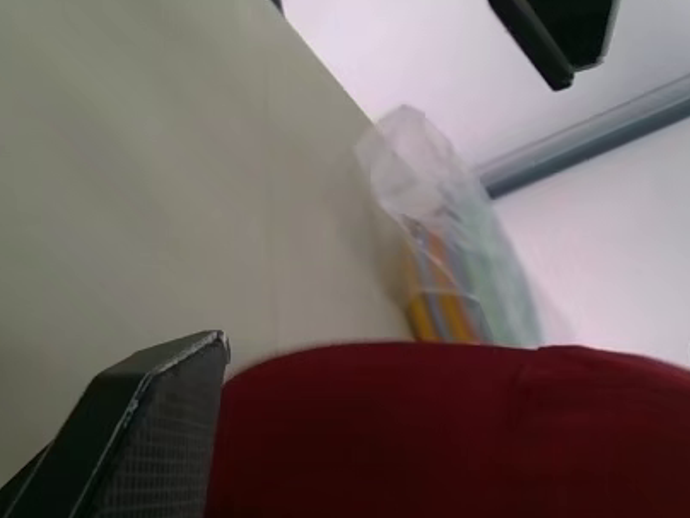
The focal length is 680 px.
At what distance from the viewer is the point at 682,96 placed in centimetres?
77.2

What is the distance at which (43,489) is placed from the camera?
0.061m

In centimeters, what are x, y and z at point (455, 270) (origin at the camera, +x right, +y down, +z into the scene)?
(7.6, 0.9, 46.4)

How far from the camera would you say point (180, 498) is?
0.263 feet

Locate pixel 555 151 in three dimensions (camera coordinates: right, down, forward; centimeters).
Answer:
(25.7, -13.1, 82.6)

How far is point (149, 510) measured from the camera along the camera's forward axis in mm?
70

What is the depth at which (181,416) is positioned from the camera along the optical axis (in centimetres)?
8.2

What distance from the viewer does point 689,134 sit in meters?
0.768

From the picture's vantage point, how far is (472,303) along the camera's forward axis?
0.462 meters

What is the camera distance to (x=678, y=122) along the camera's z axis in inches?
30.51

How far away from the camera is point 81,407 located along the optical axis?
0.072 m
